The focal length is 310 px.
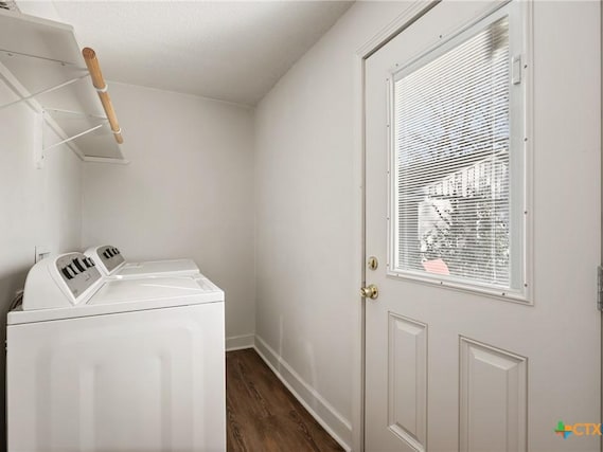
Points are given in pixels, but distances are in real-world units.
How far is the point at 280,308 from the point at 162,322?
1328 millimetres

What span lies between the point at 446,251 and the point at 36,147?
5.87 ft

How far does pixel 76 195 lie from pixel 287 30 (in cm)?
185

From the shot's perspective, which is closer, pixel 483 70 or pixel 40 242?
pixel 483 70

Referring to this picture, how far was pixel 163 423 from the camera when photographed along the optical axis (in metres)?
1.20

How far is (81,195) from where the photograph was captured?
2.41 metres

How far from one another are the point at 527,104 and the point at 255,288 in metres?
2.57

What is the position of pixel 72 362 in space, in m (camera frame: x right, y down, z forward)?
(-0.79, 0.47, 1.09)

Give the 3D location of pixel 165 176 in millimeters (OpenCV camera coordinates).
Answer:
(-1160, -426, 2688)

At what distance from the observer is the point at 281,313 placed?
2436 mm

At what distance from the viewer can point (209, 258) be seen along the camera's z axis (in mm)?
2835

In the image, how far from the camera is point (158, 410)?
1196mm

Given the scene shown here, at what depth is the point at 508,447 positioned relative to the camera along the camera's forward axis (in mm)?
918

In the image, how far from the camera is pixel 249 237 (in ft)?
9.81

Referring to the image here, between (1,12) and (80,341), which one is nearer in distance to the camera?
(1,12)

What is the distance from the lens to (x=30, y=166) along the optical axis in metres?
1.36

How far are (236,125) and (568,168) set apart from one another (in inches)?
103

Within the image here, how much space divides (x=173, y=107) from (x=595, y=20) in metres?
2.72

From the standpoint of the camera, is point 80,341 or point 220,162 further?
point 220,162

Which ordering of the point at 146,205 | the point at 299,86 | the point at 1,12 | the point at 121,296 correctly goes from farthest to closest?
the point at 146,205 → the point at 299,86 → the point at 121,296 → the point at 1,12

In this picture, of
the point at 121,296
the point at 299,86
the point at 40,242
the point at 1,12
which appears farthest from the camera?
the point at 299,86

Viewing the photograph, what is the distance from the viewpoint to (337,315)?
67.3 inches

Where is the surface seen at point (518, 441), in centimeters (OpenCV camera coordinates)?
(63, 62, 89)
